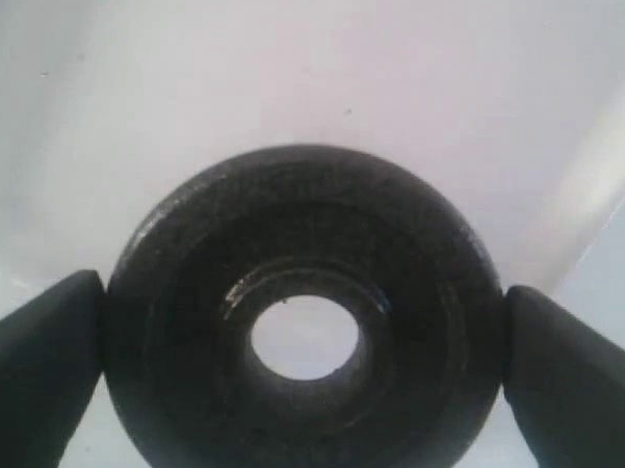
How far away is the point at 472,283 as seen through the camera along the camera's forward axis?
103 millimetres

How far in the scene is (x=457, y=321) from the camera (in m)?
0.103

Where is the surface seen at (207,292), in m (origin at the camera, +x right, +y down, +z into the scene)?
(-0.021, 0.012, 0.102)

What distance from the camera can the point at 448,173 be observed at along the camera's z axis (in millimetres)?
171

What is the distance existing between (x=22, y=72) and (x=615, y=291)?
0.205m

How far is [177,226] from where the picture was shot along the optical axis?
98 mm

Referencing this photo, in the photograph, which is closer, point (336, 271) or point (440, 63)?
point (336, 271)

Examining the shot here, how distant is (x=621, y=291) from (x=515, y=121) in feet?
0.224

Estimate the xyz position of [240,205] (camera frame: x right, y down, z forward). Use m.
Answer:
(-0.014, -0.005, 0.098)

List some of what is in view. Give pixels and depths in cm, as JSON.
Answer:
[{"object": "plate", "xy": [184, 291], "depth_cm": 10.0}, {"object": "white tray", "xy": [288, 63], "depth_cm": 16.0}]

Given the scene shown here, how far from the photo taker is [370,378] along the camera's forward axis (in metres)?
0.107

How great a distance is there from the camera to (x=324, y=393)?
10.9 cm

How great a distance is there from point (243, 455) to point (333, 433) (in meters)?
0.018

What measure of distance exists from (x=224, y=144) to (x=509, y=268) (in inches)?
4.12

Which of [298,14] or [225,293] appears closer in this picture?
[225,293]

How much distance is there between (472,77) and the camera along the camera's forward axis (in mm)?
163

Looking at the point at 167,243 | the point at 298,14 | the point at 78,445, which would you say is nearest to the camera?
the point at 167,243

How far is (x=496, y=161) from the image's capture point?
0.170 m
